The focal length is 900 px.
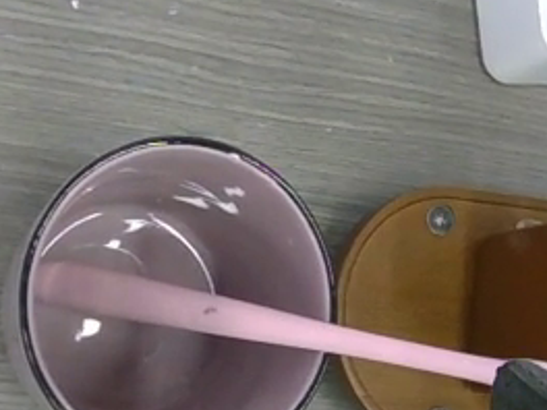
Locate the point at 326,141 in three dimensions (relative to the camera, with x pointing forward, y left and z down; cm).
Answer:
(35.7, -2.0, -2.4)

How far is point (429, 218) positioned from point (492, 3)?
0.105 m

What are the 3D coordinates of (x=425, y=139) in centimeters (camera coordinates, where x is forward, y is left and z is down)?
(37.4, -6.2, -2.6)

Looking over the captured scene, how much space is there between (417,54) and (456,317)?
0.371 feet

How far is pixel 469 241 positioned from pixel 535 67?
0.084 m

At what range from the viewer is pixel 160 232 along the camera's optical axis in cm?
28.5

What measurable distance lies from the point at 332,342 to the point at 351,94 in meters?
0.148

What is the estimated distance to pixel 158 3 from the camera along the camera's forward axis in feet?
1.109

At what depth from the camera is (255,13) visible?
1.156 ft

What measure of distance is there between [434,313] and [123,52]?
0.150m

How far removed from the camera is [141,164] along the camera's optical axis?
245mm

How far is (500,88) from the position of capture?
393mm

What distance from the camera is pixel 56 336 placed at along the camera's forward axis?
28.2cm

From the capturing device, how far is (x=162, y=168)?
0.250 m

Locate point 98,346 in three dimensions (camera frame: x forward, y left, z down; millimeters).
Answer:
(282, 56, 46)

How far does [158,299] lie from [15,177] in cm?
8.1

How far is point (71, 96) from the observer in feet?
1.049

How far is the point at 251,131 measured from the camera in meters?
0.345
